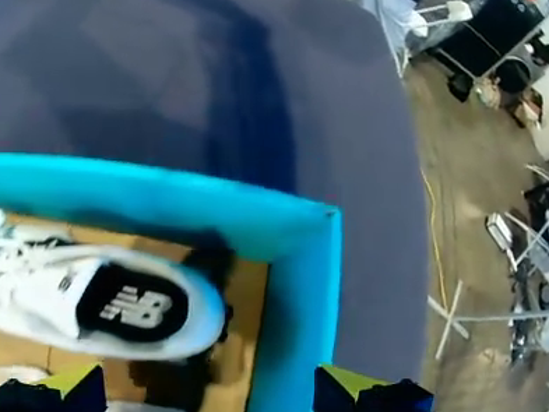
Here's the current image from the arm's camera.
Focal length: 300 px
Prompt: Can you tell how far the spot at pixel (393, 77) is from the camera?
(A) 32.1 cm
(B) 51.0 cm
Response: B

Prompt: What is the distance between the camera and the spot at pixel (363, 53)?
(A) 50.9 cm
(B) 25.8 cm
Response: A

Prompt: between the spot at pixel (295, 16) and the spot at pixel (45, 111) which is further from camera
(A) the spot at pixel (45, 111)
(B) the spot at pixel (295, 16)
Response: B

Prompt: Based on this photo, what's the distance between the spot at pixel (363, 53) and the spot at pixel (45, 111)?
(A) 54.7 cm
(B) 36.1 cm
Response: A

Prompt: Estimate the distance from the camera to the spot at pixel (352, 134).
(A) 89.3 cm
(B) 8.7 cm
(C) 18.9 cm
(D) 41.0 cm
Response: D

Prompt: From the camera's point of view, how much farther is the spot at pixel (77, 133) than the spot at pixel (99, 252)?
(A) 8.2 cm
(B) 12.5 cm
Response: B

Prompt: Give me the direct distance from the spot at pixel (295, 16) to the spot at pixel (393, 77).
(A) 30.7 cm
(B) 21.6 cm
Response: B

